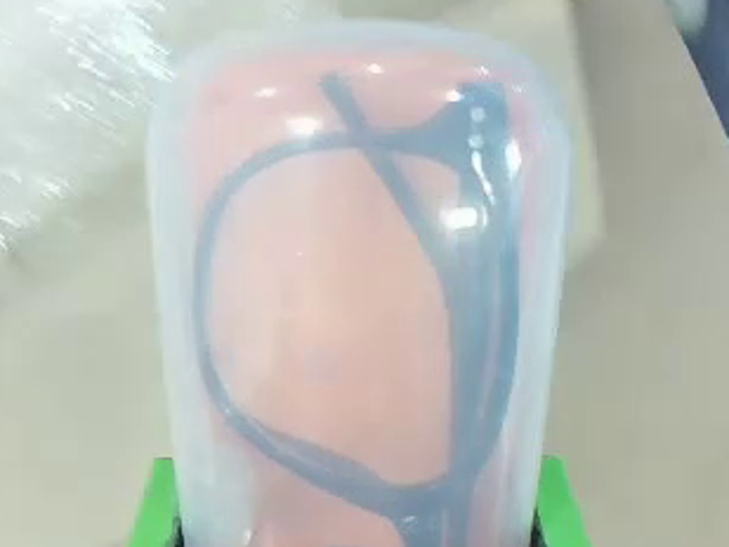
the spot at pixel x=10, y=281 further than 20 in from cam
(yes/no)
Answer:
no
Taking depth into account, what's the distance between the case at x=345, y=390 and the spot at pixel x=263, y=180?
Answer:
1.2 in
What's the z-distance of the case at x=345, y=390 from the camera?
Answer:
4.7 in
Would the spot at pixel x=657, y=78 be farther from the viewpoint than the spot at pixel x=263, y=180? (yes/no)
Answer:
yes
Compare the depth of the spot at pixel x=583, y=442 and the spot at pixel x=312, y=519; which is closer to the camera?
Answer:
the spot at pixel x=312, y=519
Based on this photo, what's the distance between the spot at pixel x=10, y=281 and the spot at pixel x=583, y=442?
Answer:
10.8 in
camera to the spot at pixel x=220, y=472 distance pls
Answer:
4.9 in
